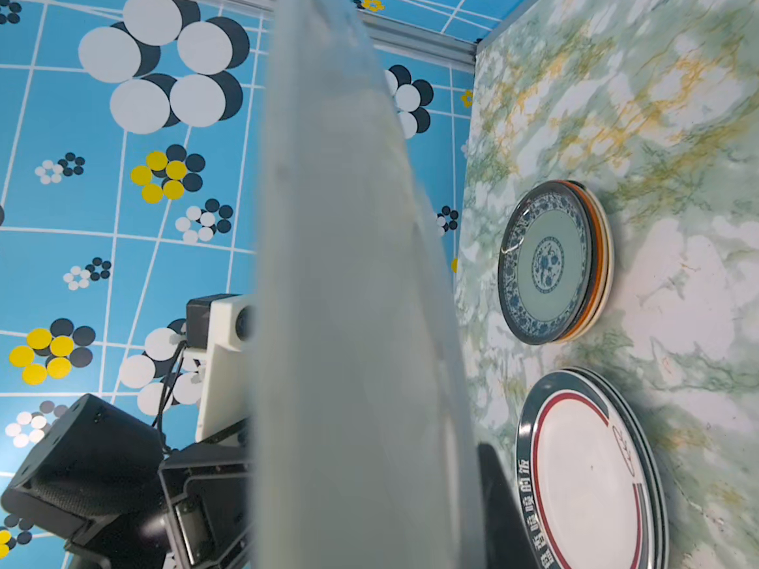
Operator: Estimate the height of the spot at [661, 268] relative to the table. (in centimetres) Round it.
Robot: 0
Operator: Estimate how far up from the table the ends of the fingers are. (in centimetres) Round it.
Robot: 24
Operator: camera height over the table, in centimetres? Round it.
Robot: 28
